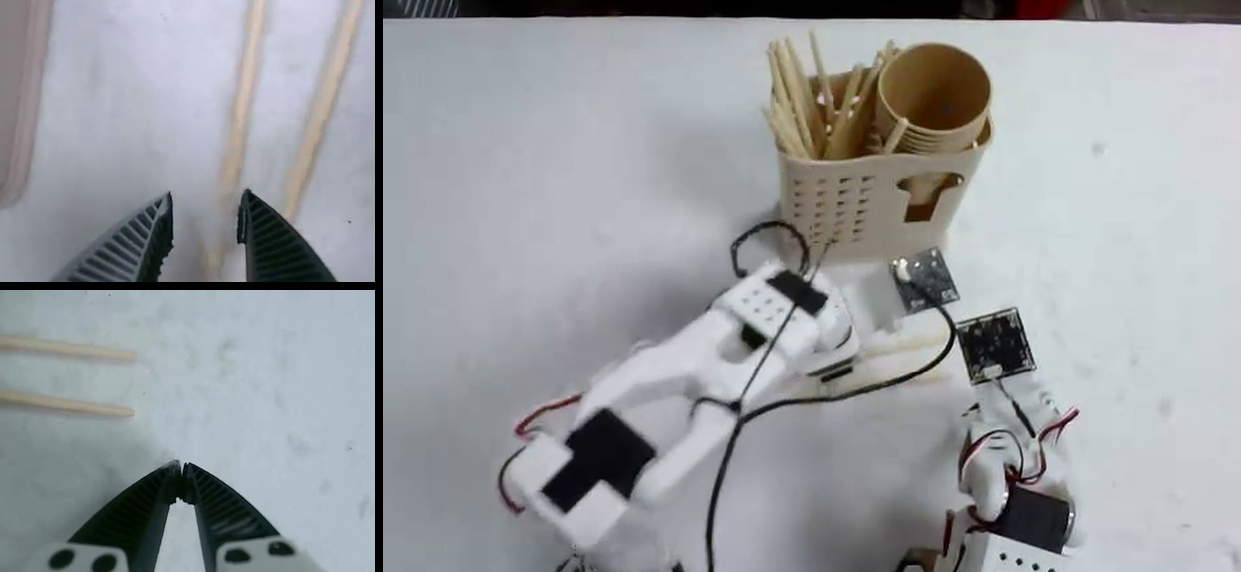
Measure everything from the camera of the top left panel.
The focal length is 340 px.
From where the camera sits, does the spot at (290, 127) lie nearer than the spot at (45, 207)? Return a boolean.
Answer: true
The spot at (56, 233) closer than the spot at (36, 20)? Return a boolean.
Answer: false
Range to the spot at (322, 158)? A rough figure will do.
Answer: That's 5 inches.
Distance of the spot at (277, 1) from the lens? A rough figure will do.
Answer: 5 inches.
